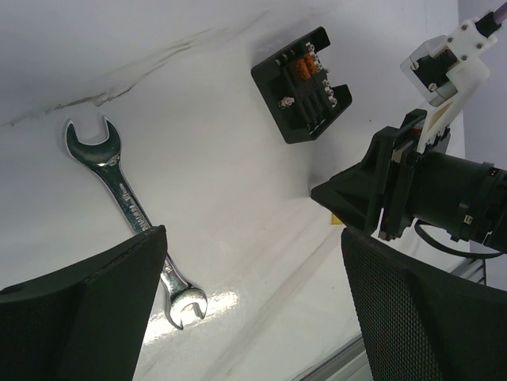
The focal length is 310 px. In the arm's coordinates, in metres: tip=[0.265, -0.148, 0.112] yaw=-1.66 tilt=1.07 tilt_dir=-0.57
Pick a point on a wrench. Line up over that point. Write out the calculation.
Wrench: pixel (99, 158)
Going straight down, the gripper lands at: (154, 217)
Error right in the picture ≈ -0.039 m
Error up in the picture ≈ 0.041 m
Picture right, in the arm's axes = (cos(yaw), sin(yaw)) = (cos(-1.66), sin(-1.66)) = (-0.089, -0.996)
Picture up, in the arm's axes = (-sin(yaw), cos(yaw)) = (0.996, -0.089)
Move = error right × picture right + error up × picture up = -0.039 × (-0.089, -0.996) + 0.041 × (0.996, -0.089) = (0.044, 0.035) m
Goal = tip + move = (0.265, -0.148) + (0.044, 0.035) = (0.309, -0.113) m
Distance to move = √(0.044² + 0.035²) = 0.056 m
Lined up before moving (within 0.02 m)? 0.056 ≥ 0.02, so no
